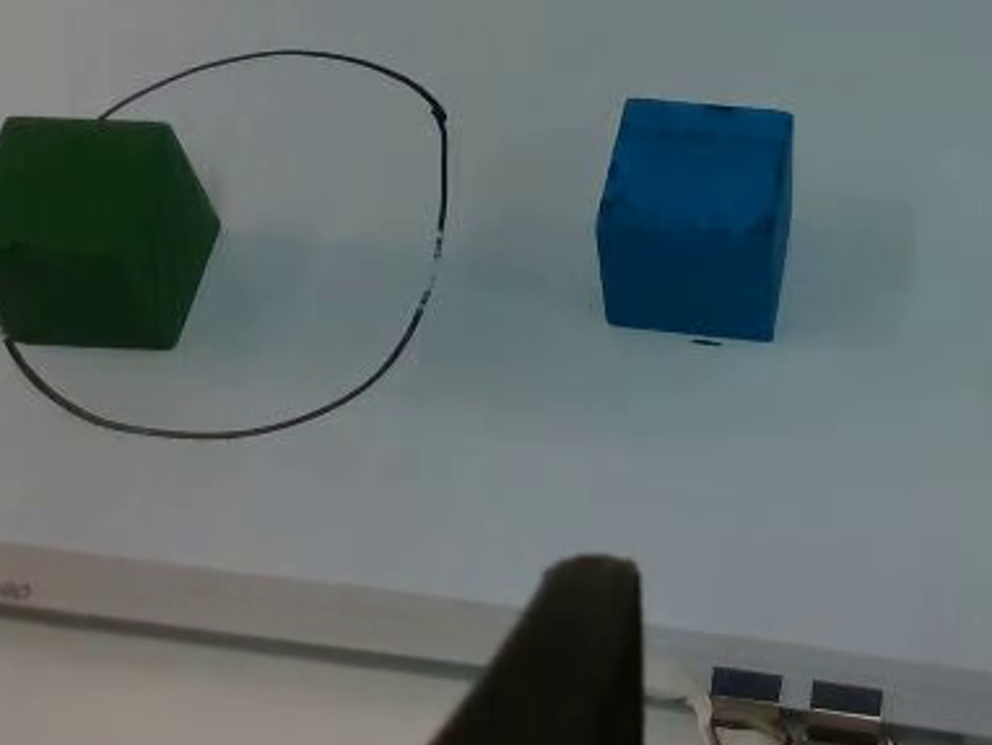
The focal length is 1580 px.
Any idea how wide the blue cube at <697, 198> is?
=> Close to 5.2 cm.
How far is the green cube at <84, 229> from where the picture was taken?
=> The camera is 44.4 cm from the green cube at <84, 229>.
